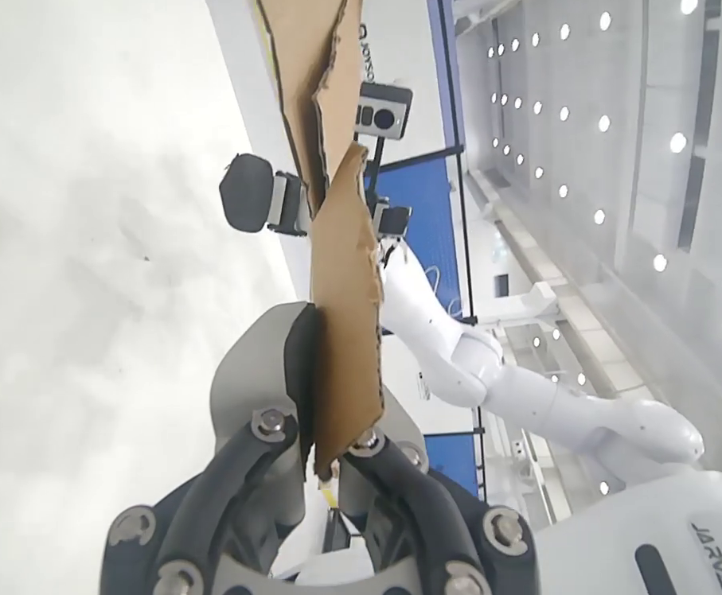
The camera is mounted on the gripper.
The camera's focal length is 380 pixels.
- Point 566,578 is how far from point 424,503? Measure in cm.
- 45.6 cm.
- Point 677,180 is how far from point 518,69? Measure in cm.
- 341.9 cm.
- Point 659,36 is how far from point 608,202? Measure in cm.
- 191.1 cm.
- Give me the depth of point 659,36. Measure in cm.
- 431.0 cm.
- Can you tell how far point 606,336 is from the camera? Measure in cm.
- 554.9 cm.
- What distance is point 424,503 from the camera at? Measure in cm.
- 7.0 cm.
